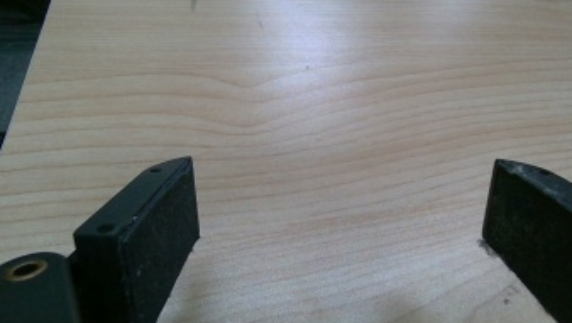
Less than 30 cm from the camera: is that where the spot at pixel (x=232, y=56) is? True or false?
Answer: true
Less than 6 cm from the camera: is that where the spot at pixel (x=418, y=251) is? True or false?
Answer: false
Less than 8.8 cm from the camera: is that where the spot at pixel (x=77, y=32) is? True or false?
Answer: false
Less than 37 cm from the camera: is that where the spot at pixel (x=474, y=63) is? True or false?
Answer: true
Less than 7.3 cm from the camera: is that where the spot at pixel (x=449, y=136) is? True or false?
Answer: false
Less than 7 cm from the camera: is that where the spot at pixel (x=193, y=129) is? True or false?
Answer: false
